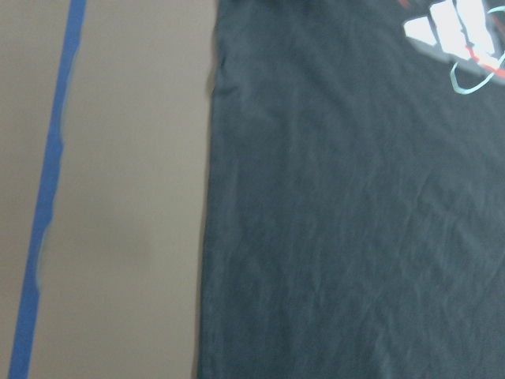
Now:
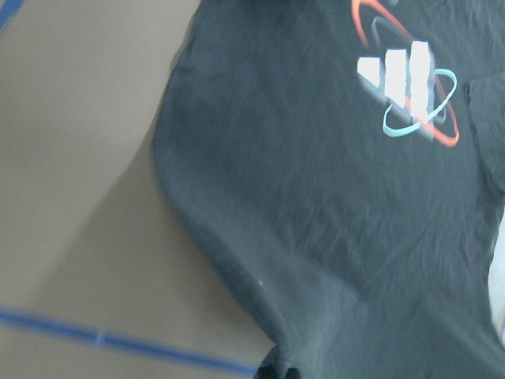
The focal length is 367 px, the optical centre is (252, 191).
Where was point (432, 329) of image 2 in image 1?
out of view
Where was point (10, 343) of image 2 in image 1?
out of view
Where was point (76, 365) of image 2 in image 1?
out of view
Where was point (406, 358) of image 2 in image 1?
out of view
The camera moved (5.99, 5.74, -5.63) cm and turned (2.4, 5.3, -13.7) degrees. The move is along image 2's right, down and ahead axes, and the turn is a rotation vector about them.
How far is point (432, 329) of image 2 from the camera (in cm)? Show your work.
In image 1: out of view, so can't triangulate
Estimated depth ≈ 46.7 cm
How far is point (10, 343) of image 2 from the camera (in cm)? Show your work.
In image 1: out of view, so can't triangulate
Estimated depth ≈ 26.4 cm
